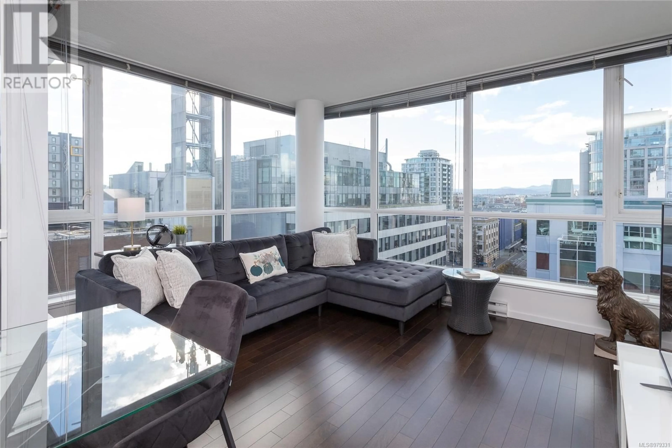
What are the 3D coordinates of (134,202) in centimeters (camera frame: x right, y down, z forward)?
(-180, -19, 295)

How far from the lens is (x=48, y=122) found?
165 cm

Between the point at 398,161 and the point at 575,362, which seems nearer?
the point at 575,362

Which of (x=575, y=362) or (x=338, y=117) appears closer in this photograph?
(x=575, y=362)

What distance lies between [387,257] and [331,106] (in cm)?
241

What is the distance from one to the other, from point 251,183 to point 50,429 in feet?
12.7

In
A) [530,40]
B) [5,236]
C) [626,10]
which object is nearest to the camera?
[5,236]

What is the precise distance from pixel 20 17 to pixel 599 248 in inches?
179

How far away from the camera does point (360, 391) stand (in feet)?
7.26

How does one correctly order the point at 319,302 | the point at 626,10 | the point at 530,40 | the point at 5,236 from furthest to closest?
the point at 319,302, the point at 530,40, the point at 626,10, the point at 5,236

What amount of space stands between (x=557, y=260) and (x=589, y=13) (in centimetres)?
227

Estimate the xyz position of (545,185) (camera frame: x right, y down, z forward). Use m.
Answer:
(2.24, -0.41, 3.55)

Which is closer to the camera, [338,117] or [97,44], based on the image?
[97,44]

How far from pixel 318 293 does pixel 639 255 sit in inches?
121

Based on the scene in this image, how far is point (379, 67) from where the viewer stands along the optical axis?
11.5ft

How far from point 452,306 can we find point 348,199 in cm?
234

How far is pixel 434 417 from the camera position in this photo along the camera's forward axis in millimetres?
1943

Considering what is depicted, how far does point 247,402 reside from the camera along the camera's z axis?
2.08 m

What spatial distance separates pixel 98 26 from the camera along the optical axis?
2617mm

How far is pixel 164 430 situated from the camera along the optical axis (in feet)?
3.75

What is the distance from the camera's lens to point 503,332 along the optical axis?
10.6 ft

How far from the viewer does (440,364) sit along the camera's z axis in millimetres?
2580

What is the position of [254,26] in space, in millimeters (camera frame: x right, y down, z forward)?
(-650, -1579, 2658)
